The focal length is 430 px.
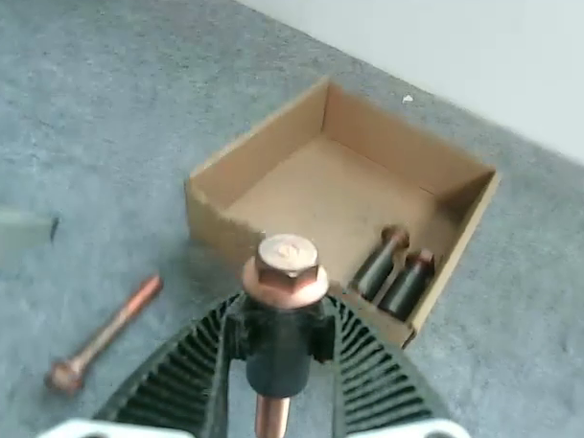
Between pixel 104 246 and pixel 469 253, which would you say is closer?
pixel 104 246

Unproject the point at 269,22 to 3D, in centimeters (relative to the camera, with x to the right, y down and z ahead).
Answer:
(-2.6, -23.4, 51.8)

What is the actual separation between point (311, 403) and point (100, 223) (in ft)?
0.57

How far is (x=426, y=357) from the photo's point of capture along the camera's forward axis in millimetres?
255

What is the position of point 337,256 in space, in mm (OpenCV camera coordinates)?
(31, 26, 293)

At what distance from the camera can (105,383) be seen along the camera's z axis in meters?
0.22

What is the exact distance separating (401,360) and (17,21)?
0.51 metres

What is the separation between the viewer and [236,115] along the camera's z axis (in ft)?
1.27

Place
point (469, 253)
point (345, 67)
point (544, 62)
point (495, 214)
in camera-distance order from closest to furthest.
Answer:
point (469, 253) → point (495, 214) → point (544, 62) → point (345, 67)

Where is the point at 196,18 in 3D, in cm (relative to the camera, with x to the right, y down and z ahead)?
(-10.9, -22.8, 49.8)

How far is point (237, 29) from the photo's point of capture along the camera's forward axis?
1.626 feet

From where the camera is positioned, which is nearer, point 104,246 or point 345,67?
point 104,246

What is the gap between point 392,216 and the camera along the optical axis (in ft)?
1.07

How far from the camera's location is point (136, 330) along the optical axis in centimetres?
24.4

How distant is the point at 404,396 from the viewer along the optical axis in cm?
8.3

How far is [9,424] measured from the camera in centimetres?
20.6

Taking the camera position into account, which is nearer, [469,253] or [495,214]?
[469,253]

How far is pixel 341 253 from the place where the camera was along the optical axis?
0.969ft

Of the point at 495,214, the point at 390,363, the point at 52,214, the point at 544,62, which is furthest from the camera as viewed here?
the point at 544,62

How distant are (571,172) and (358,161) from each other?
210 mm

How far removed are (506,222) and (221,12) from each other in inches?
15.58

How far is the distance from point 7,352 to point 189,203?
12.1cm

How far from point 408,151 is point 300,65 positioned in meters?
0.19
